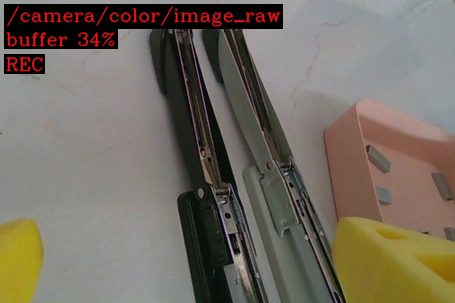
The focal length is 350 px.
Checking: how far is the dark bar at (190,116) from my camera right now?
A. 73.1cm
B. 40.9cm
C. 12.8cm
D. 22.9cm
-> D. 22.9cm
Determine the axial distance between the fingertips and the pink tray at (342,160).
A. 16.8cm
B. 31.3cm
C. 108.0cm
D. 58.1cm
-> A. 16.8cm
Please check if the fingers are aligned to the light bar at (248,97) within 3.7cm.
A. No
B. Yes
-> A. No
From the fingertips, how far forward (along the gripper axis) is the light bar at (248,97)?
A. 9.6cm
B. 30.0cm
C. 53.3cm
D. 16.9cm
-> D. 16.9cm
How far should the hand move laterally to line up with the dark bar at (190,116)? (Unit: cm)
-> Right by 0.3cm
